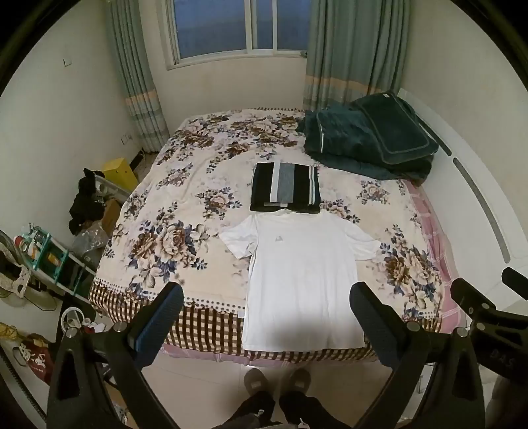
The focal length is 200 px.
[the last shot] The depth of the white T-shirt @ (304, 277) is 70 cm.
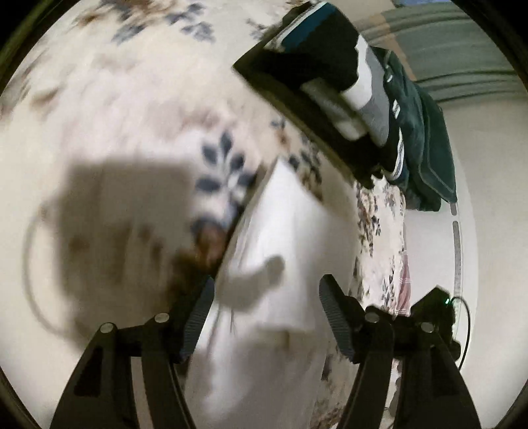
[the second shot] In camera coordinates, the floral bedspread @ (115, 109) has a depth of 10 cm.
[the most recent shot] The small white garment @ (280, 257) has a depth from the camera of 18 cm.
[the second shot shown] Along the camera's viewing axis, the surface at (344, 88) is 17 cm out.
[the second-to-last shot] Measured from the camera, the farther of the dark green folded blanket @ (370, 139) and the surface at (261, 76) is the surface at (261, 76).
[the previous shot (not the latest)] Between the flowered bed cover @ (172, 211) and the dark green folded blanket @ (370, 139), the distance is 115 cm.
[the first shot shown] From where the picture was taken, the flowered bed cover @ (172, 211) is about 89 cm away.
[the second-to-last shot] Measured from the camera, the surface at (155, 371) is 79 cm away.
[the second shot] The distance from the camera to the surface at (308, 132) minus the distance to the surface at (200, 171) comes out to 13 cm.
